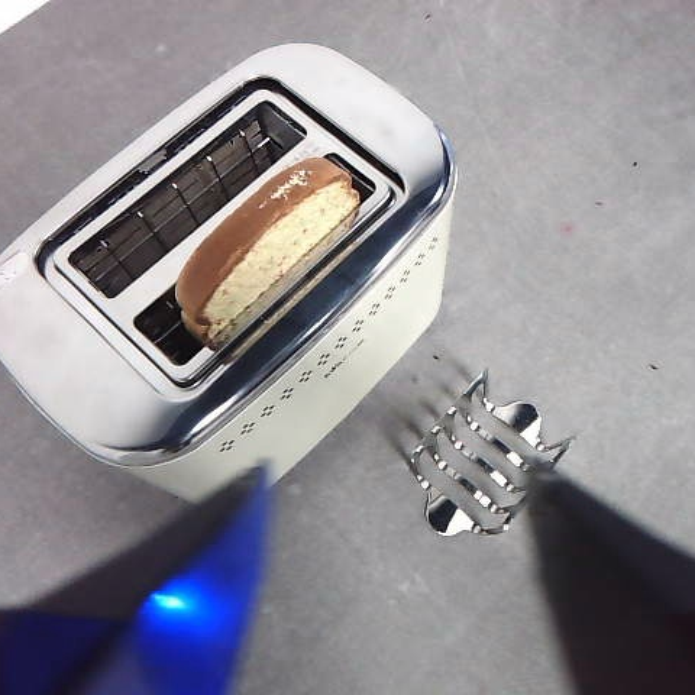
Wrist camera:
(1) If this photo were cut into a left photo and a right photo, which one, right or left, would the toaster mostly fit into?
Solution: left
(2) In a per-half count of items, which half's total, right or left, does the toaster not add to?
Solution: right
